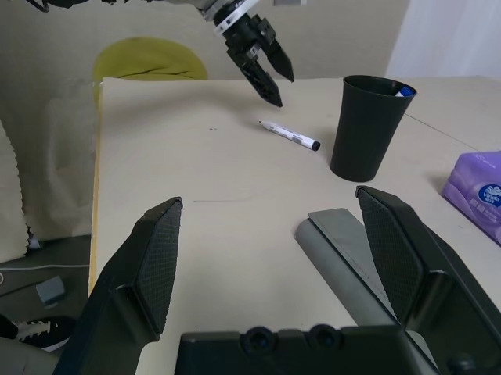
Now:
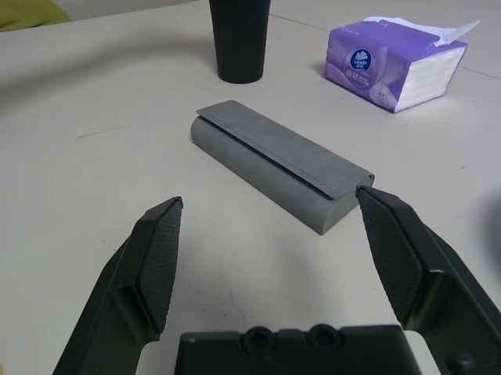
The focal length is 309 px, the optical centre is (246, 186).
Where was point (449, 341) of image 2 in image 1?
on the gripper
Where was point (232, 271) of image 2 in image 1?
out of view
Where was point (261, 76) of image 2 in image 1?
[372, 178]
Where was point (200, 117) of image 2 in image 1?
[308, 219]
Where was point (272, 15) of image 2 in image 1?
hidden
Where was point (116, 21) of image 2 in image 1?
[245, 87]
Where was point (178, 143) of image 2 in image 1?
[280, 234]
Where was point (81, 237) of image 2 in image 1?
[176, 314]
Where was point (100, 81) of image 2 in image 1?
[222, 147]
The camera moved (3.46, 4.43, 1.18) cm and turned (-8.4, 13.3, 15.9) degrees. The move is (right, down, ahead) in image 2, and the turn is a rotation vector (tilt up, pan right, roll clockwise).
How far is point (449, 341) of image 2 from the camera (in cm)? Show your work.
In image 1: it moves with the camera, so can't triangulate
Estimated depth ≈ 7.6 cm
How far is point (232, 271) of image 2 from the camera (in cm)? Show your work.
In image 1: out of view, so can't triangulate
Estimated depth ≈ 19.3 cm
